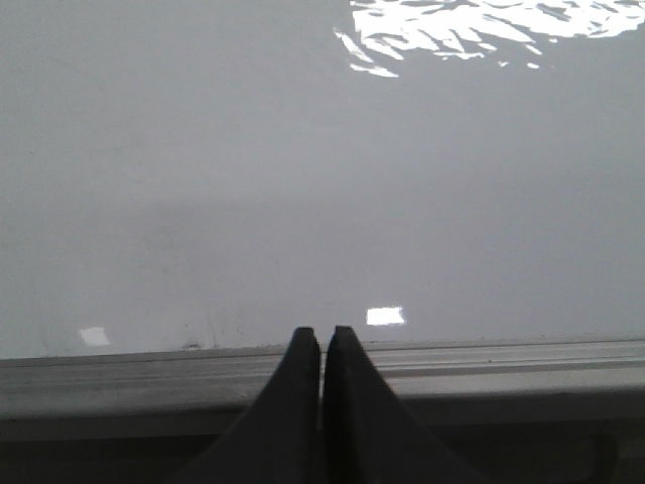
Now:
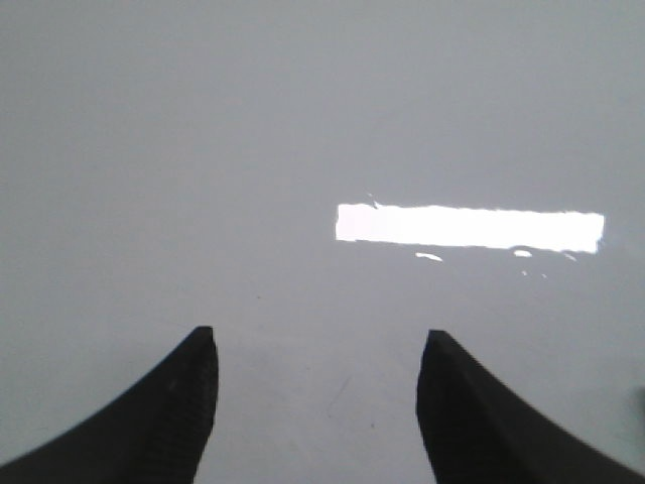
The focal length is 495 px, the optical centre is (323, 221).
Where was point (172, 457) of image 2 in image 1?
on the gripper
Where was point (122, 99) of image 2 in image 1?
out of view
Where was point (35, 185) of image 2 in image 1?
out of view
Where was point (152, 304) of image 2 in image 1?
out of view
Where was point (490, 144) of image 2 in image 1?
out of view
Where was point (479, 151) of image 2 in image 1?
out of view
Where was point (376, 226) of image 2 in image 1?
out of view
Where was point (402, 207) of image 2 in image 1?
out of view
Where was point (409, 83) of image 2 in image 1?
out of view
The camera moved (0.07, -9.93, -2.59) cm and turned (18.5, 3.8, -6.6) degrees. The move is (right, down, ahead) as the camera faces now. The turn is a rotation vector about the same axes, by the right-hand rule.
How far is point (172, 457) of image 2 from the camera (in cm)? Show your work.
Match in image 1: it moves with the camera, so can't triangulate
Depth ≈ 7.8 cm
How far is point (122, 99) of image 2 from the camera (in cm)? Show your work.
Match in image 1: out of view, so can't triangulate
Depth ≈ 28.6 cm
